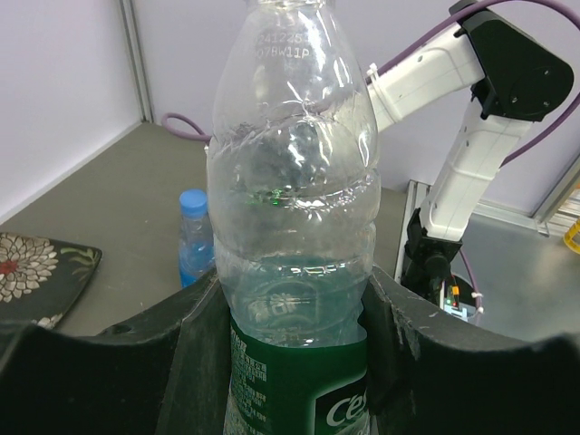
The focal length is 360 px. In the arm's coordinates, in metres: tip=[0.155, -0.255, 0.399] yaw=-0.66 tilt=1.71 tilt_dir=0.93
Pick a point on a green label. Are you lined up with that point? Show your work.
Green label: at (293, 391)
Where the gripper would land if it went straight down: (296, 263)
Gap right in the image ≈ -0.001 m
Gap up in the image ≈ -0.057 m
Image right, in the arm's axes = (cos(yaw), sin(yaw)) = (cos(-0.66), sin(-0.66)) = (0.790, -0.613)
Image up, in the arm's axes = (-sin(yaw), cos(yaw)) = (0.613, 0.790)
Move = gap right × image right + gap up × image up = -0.001 × (0.790, -0.613) + (-0.057) × (0.613, 0.790) = (-0.036, -0.044) m
Goal = tip + move = (0.155, -0.255) + (-0.036, -0.044) = (0.119, -0.299) m
Distance to move = √((-0.036)² + (-0.044)²) = 0.057 m
Lined up (within 0.02 m)? 0.057 ≥ 0.02, so no
